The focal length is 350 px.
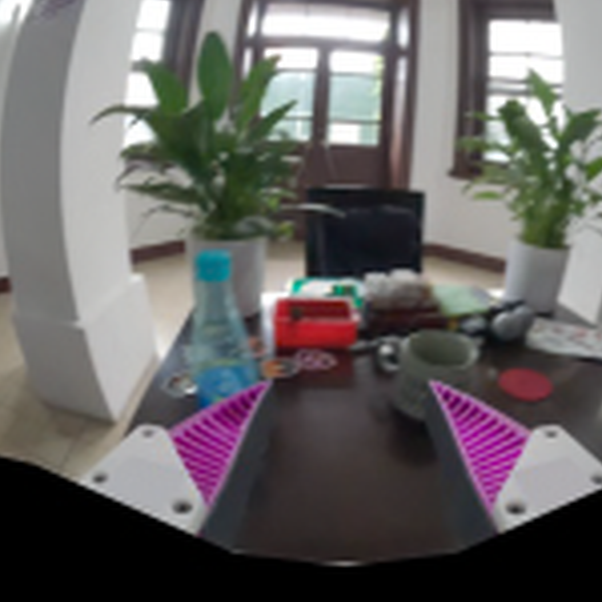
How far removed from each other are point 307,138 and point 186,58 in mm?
1618

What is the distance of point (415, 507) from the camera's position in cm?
30.5

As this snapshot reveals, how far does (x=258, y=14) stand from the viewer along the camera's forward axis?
2.827 m

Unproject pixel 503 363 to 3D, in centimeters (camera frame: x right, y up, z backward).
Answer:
(33.2, -11.6, -51.2)

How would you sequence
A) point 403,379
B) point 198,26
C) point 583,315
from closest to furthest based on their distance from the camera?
point 403,379
point 583,315
point 198,26

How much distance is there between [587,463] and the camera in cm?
6.2

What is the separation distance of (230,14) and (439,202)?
3120 mm

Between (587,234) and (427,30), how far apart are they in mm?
3031

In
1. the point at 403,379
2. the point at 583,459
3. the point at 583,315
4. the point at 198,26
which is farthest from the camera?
the point at 198,26

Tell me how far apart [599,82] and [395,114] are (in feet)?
8.881

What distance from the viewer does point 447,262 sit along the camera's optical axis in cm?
338.7

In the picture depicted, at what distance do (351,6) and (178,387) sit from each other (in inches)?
163.88

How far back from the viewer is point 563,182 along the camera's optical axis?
58.9cm

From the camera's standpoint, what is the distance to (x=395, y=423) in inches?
16.73

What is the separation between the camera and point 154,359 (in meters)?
1.784

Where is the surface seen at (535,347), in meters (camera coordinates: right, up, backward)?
(0.426, -0.102, -0.541)

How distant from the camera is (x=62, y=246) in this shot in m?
1.047

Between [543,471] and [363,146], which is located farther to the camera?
[363,146]

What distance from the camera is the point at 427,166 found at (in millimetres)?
3358

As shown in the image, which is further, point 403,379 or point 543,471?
point 403,379

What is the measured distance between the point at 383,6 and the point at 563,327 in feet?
13.255

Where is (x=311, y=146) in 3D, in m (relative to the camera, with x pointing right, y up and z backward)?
(0.080, 1.676, -3.573)

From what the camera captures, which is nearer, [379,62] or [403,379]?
[403,379]
